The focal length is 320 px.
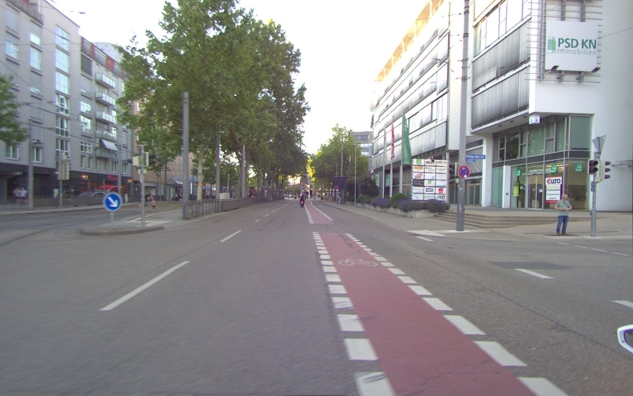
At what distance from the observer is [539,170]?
24541 mm

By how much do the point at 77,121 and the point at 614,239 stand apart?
58.3 metres

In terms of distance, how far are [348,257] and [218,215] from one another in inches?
521

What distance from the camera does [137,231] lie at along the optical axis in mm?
11309

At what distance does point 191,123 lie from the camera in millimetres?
19160

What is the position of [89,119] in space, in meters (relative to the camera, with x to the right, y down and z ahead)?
(-34.84, -11.83, 49.28)

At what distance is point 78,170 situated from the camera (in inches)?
1853

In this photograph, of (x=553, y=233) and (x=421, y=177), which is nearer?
(x=553, y=233)

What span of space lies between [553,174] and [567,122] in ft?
11.5

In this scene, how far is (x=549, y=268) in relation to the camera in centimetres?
756

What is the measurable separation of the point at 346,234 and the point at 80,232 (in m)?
9.24

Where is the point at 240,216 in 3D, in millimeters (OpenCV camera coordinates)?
(-4545, 910, 18754)

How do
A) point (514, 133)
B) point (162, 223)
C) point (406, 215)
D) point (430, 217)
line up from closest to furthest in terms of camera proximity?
point (162, 223)
point (430, 217)
point (406, 215)
point (514, 133)

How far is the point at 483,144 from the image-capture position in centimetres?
3086

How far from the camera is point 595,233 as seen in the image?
14.0 metres

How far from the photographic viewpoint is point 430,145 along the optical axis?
39617 millimetres

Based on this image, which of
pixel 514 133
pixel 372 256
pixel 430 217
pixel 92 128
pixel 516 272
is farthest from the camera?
pixel 92 128

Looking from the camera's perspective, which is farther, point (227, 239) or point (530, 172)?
point (530, 172)

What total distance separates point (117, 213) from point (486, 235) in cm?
1974

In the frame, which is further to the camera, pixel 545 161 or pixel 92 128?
pixel 92 128

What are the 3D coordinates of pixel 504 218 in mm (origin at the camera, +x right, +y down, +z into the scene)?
(10073, 974, 17592)

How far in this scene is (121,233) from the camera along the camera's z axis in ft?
36.0

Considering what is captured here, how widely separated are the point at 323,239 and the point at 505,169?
78.3ft
